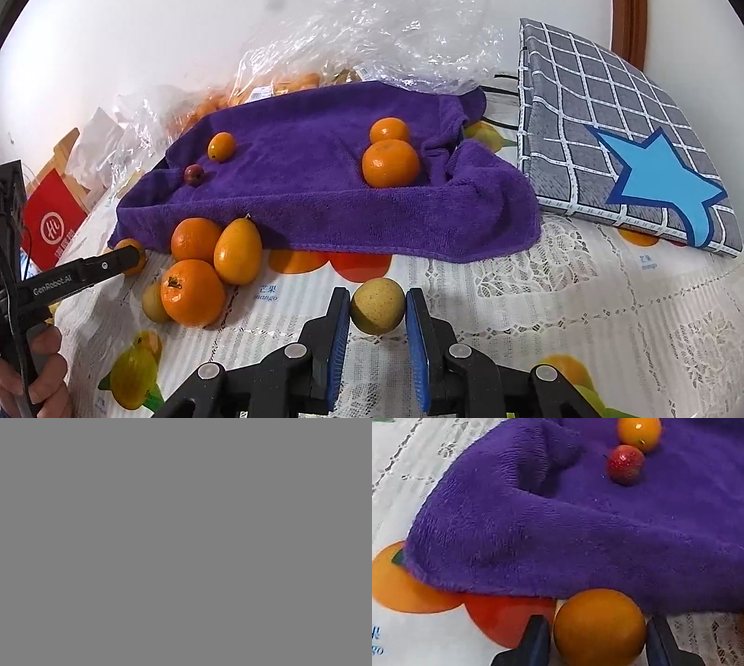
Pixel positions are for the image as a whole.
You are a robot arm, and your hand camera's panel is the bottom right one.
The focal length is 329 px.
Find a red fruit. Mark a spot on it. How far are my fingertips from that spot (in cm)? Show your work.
Where the fingertips would meet: at (596, 626), depth ≈ 13.1 cm
Red fruit: at (625, 464), depth ≈ 18.9 cm
Ahead = object depth − fingertip depth = 18.9 − 13.1 = 5.8 cm
Right of the fingertips ≈ 1.7 cm
Down from the fingertips ≈ -8.0 cm
Distance = √(ahead² + right² + down²) = √(5.8² + 1.7² + (-8.0)²) = 10.0 cm
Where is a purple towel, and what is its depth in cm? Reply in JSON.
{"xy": [688, 512], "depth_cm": 20.4}
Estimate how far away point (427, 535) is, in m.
0.124
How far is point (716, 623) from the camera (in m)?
0.161
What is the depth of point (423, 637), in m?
0.108
